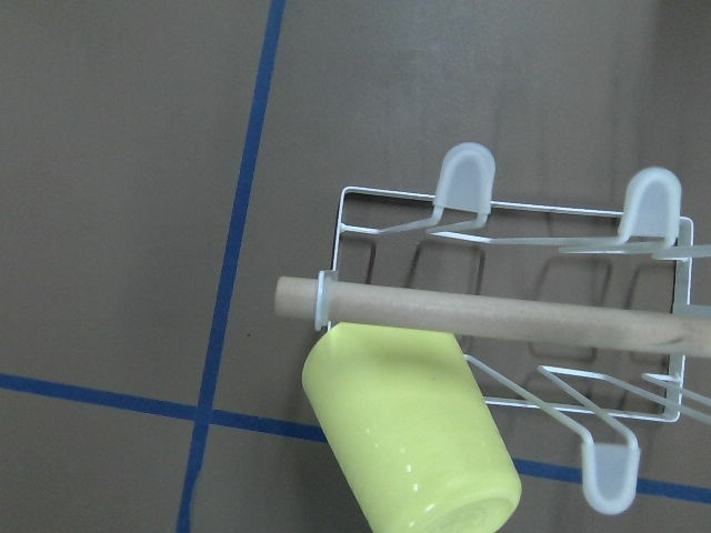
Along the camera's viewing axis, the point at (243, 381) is 340 millimetres out.
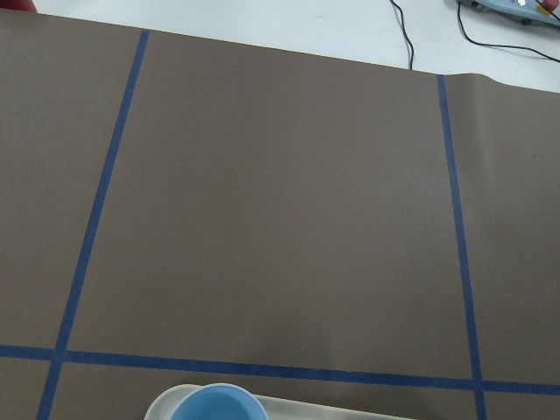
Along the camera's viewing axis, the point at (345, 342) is 403 millimetres out.
